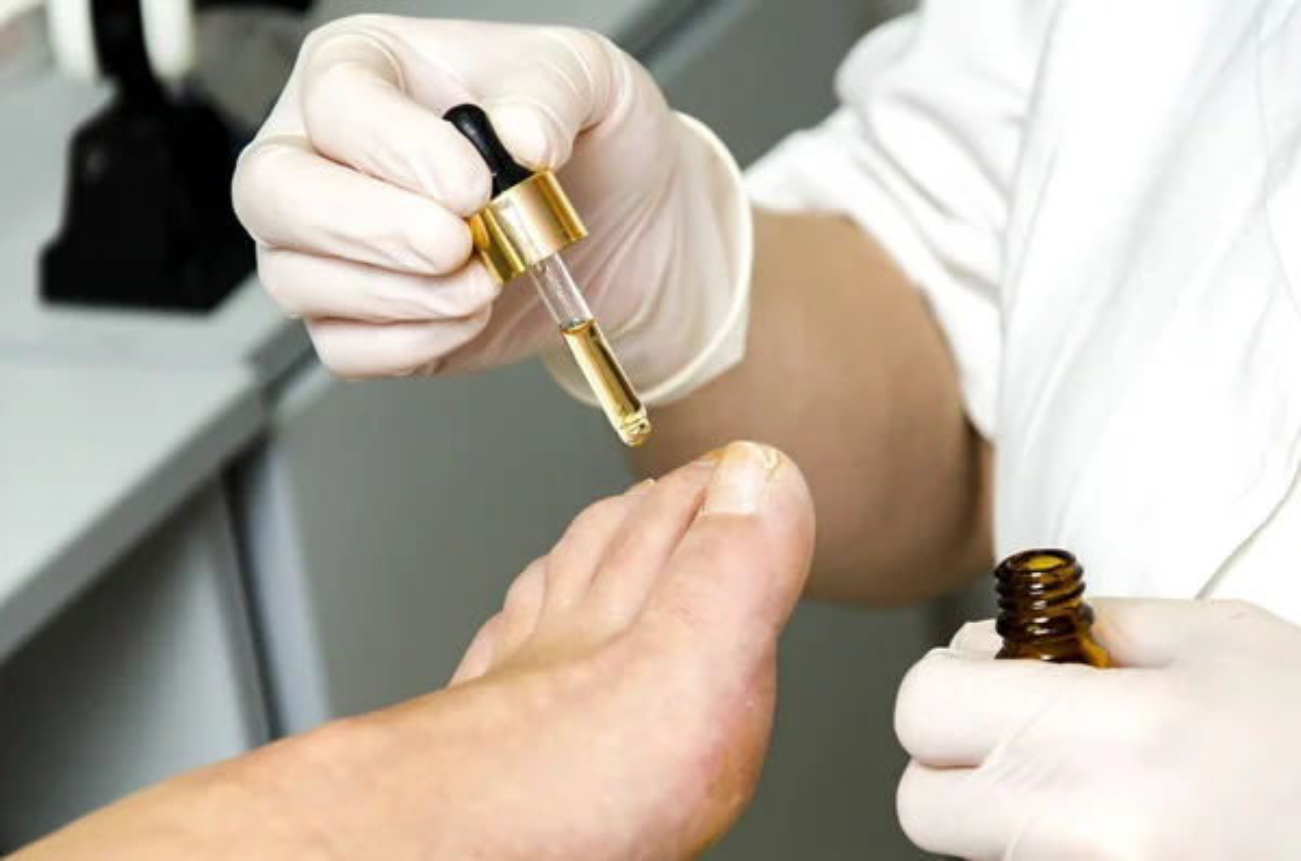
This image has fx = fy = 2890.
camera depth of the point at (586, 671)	63 cm
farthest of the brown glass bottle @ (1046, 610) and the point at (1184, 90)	The point at (1184, 90)
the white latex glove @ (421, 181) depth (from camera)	62 cm
